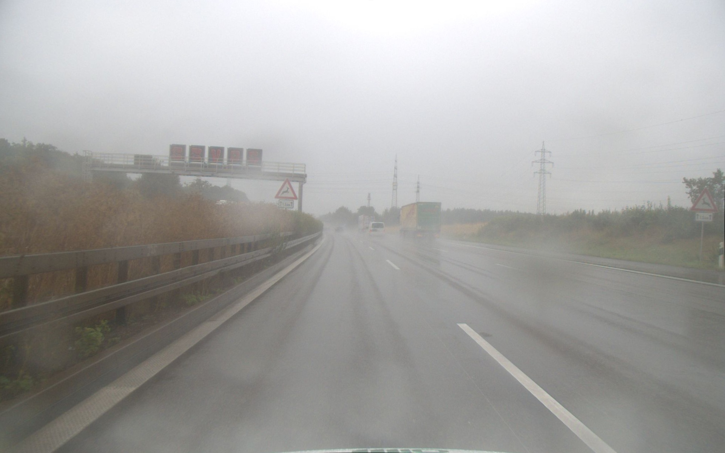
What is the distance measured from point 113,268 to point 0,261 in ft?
12.2

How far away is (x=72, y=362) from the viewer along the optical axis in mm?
5827

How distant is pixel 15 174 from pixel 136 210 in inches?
85.4

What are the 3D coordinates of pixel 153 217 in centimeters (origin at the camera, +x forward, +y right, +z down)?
(943, -332, -8)

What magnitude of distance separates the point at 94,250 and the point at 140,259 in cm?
264

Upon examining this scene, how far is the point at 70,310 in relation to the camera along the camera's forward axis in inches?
247

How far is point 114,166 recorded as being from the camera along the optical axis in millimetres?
59841

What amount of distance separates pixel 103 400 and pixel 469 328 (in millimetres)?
5347

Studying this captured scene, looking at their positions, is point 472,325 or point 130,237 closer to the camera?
point 130,237

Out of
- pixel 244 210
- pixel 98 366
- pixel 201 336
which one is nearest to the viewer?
pixel 98 366

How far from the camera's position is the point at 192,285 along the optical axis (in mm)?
12178

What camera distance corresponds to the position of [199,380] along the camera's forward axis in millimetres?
5718

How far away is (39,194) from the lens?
20.8 feet

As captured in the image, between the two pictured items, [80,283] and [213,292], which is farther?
[213,292]

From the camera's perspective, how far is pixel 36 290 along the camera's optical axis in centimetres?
680

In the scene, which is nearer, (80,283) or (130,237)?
(80,283)

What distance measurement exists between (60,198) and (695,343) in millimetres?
27553

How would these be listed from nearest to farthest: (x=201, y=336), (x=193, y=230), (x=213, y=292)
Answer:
(x=201, y=336), (x=213, y=292), (x=193, y=230)

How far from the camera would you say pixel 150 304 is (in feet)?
31.8

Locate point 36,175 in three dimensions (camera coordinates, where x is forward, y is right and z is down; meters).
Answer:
(7.67, -4.17, -0.57)

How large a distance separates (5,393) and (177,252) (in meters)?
6.79

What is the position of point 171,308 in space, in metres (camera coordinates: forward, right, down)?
(9.65, -3.11, 1.30)

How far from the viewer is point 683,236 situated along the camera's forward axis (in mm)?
33446
